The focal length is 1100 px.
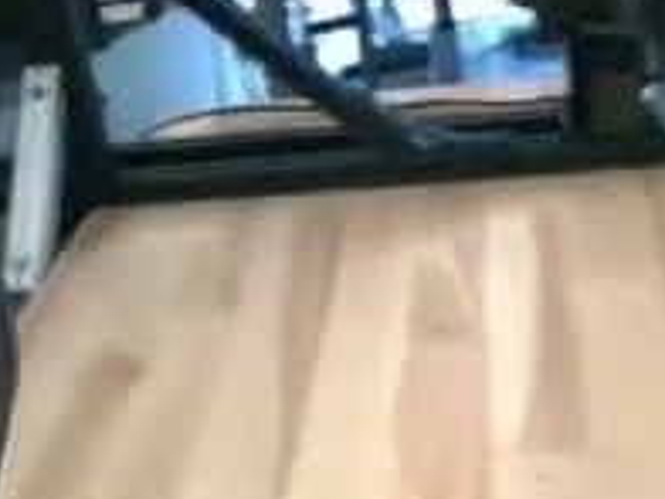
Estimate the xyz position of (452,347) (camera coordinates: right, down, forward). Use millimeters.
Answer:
(61, 48, 561)

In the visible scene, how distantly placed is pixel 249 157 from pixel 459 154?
0.154 metres

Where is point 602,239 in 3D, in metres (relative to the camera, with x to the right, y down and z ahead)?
(0.156, -0.007, 0.638)

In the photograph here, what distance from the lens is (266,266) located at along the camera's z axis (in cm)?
66.8

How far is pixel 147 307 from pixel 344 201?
0.157 metres

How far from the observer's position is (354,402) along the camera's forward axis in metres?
0.532

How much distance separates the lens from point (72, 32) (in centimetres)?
71.4

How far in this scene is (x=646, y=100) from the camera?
71.3cm

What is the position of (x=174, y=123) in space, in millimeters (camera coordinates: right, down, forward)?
(-125, -101, 875)

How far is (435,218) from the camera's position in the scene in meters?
0.691

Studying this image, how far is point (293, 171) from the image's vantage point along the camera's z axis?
75.1 cm

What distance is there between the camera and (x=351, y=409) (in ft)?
1.738

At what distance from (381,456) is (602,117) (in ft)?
1.041

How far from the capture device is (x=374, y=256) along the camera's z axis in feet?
2.169

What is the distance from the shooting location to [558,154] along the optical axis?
0.714m

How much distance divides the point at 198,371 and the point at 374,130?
232mm

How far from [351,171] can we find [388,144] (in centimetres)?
3.2
